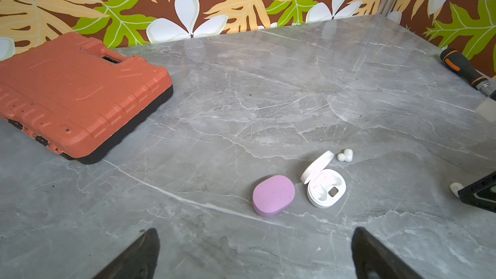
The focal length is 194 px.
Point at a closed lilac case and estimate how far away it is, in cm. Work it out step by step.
Position in the image: (273, 195)
Edges: (252, 205), (293, 185)
Size in pixels = sqrt((293 - 252)^2 + (205 - 185)^2) = 46 px
True size ≈ 6.0 cm
Depth = focal length * true size / size in pixels = 194 * 6.0 / 46 = 25.3 cm
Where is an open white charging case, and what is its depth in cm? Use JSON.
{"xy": [326, 188], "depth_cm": 26.9}
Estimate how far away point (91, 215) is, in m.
0.250
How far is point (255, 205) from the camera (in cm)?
24.4
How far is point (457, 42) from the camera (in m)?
0.584
